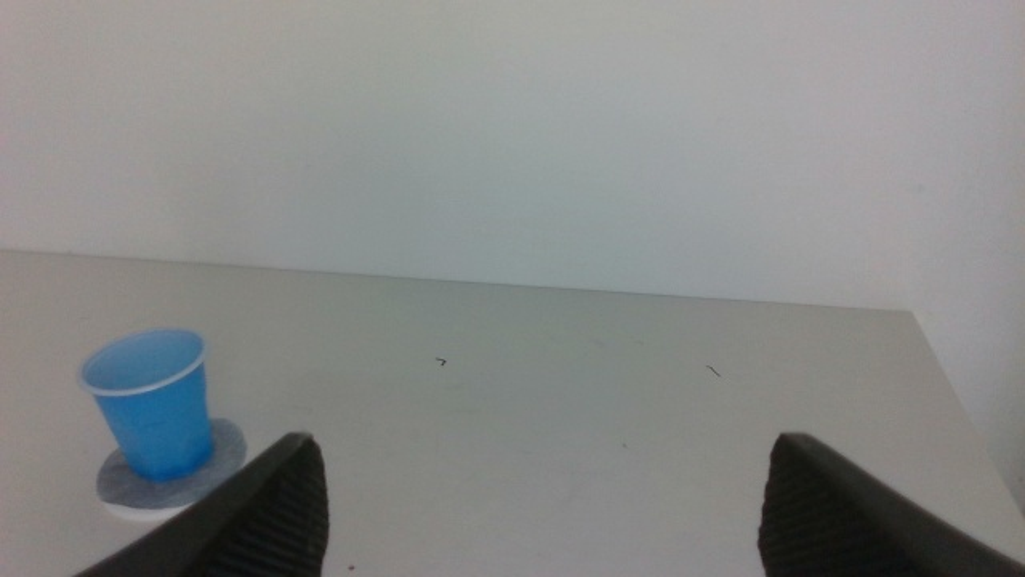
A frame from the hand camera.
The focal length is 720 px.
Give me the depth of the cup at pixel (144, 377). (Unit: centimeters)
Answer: 41.9
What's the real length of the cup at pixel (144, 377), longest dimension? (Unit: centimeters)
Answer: 8.5
